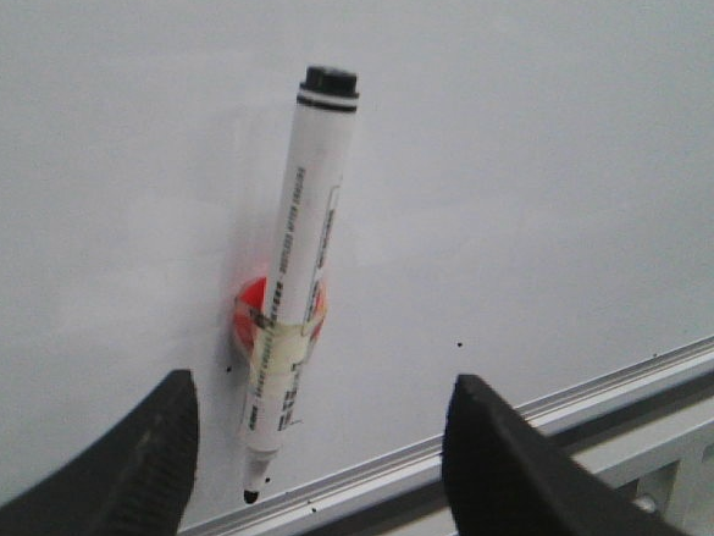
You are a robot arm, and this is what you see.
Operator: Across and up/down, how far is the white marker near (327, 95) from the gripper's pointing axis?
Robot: 0.2 cm right, 5.4 cm up.
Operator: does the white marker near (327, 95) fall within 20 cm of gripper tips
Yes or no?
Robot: Yes.
